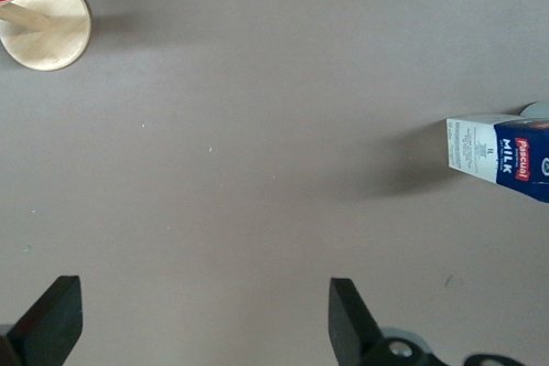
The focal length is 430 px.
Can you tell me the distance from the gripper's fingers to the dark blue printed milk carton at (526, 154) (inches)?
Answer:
17.1
